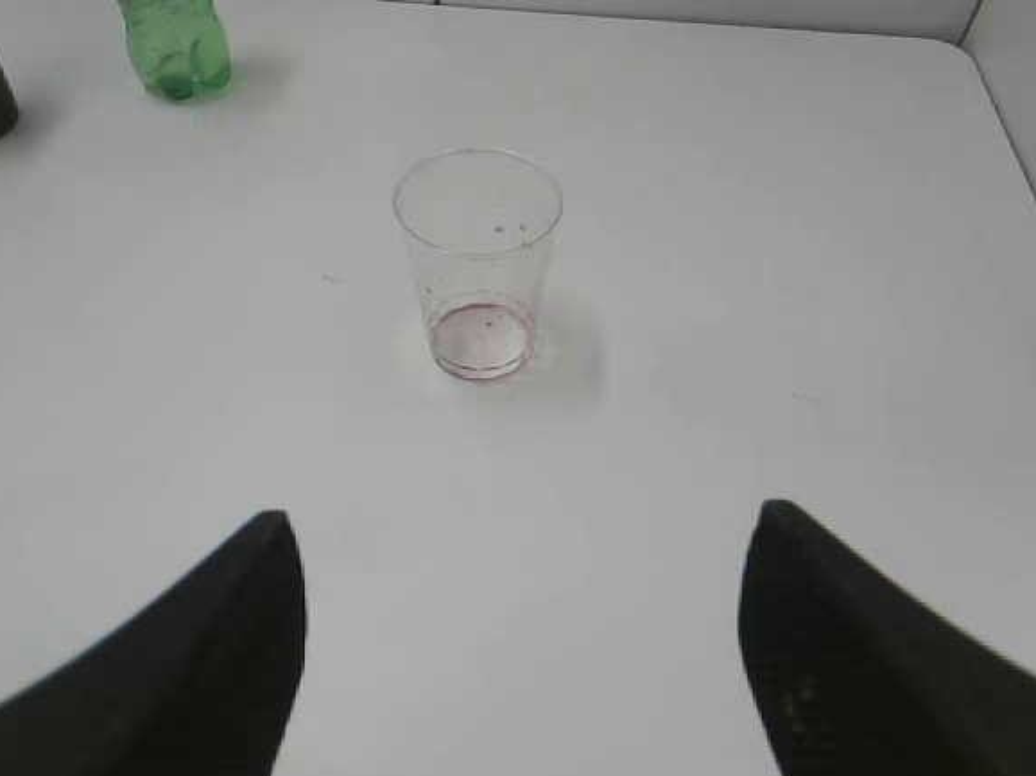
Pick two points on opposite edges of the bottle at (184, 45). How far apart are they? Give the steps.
True span ≈ 5.4 cm
Endpoints: (130, 54), (224, 39)
Span in pixels = √((224 - 130)² + (54 - 39)²) = 95 px
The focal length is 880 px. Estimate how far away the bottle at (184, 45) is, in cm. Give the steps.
Depth = focal length × true span / span in pixels = 880 × 5.4 / 95 = 50.0 cm
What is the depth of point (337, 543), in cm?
37.3
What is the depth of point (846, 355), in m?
0.449
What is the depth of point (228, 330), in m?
0.441
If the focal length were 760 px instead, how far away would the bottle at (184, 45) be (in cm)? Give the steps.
Depth = focal length × true span / span in pixels = 760 × 5.4 / 95 = 43.2 cm
